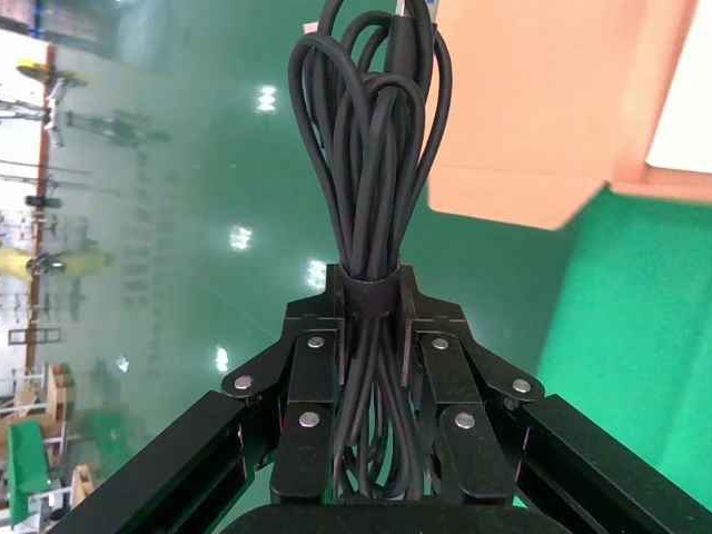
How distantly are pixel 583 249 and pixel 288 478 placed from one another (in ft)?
1.306

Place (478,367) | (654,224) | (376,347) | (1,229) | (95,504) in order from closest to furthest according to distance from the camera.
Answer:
(95,504) → (478,367) → (376,347) → (654,224) → (1,229)

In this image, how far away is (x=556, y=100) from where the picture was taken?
15.97 inches

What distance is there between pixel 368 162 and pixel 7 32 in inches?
247.91

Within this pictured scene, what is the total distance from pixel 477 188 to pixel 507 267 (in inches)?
3.31

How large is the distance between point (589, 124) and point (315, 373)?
0.366 meters

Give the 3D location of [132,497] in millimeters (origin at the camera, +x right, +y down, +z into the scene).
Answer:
(-37, 38, 77)

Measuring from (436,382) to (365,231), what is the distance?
51 mm

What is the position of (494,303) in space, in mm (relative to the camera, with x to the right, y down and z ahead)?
(136, 36, 480)

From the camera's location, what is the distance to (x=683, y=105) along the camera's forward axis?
14.04 inches

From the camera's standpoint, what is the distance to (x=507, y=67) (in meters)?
0.436

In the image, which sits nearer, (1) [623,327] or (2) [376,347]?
(2) [376,347]

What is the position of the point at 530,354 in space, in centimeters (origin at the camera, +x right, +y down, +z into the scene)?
(16.1, 8.1, 45.0)

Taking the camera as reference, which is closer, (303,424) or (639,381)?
(303,424)

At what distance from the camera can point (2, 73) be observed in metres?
4.828

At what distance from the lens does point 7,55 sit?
15.804ft

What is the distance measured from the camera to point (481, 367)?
11.6 centimetres

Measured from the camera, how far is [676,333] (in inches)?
14.35

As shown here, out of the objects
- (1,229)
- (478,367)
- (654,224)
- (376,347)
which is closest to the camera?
(478,367)

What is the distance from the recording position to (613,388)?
395mm

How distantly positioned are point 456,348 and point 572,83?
35.7cm

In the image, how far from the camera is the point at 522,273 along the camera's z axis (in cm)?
45.9
